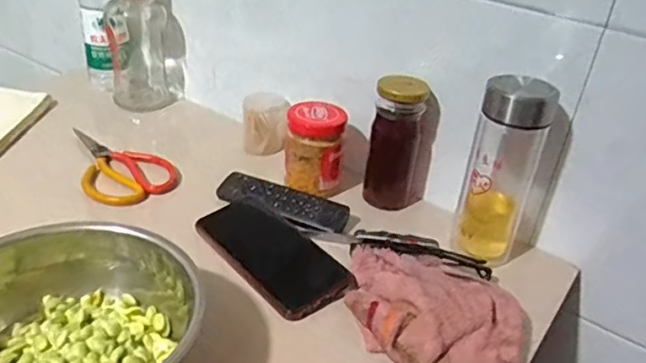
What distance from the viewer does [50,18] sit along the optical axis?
40.39 inches

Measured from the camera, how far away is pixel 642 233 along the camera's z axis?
58.0cm

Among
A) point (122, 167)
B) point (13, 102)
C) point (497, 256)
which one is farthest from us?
point (13, 102)

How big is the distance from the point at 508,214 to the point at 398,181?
0.414ft

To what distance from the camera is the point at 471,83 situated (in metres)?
0.618

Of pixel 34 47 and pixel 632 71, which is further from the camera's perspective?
pixel 34 47

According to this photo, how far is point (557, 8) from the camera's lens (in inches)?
22.70

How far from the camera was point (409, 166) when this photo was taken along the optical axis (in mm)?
652

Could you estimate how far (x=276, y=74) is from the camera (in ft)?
2.591

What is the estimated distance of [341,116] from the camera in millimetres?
646

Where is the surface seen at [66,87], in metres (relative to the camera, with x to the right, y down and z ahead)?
(-0.454, -0.166, 1.025)

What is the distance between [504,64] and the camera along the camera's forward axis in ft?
1.884

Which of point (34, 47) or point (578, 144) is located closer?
point (578, 144)

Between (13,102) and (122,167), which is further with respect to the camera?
(13,102)

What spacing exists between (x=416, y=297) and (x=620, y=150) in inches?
9.64

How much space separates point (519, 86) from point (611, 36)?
0.352 ft

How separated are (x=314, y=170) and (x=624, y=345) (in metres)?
0.388

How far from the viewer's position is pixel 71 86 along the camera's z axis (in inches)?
40.06

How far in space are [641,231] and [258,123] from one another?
17.68 inches

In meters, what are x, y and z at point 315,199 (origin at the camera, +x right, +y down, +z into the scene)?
(-0.008, 0.020, 0.630)

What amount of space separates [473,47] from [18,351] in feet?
1.595

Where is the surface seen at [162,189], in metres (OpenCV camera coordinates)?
(-0.184, 0.009, 0.664)

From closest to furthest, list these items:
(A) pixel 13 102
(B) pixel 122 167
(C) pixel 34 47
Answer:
1. (B) pixel 122 167
2. (A) pixel 13 102
3. (C) pixel 34 47
